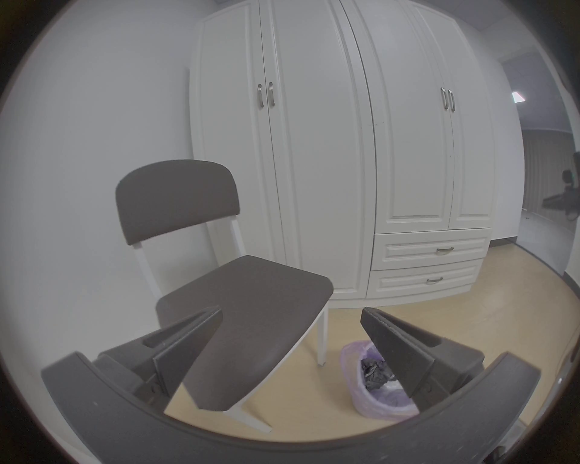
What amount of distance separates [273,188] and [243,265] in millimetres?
328

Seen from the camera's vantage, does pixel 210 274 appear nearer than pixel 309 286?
No

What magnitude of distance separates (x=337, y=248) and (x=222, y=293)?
1.642 feet

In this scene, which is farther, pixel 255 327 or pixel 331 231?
pixel 331 231

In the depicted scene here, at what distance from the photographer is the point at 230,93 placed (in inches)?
20.14

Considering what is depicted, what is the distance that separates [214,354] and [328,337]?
0.608 metres

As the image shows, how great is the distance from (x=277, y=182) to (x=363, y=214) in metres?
0.379

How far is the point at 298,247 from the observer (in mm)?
707

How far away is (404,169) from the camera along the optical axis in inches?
20.16

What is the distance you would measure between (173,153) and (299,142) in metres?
0.706

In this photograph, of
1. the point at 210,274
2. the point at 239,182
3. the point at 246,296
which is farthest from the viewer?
the point at 239,182

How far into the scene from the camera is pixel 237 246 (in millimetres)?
591

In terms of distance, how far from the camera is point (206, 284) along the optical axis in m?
0.412

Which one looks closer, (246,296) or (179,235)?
(246,296)

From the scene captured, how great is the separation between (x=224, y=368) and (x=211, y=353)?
3.9 centimetres

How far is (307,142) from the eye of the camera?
1.795 ft

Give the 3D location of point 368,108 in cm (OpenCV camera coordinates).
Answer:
(30.1, -47.3, 45.8)

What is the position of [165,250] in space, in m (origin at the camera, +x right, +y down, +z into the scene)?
(-0.643, 0.093, 0.682)

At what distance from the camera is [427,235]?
571mm

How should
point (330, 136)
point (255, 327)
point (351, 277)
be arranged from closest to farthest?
point (255, 327)
point (330, 136)
point (351, 277)

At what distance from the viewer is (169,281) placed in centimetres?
69.2

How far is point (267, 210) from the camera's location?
0.670 meters

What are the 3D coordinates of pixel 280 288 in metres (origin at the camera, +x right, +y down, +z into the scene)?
(-0.021, 0.138, 0.377)
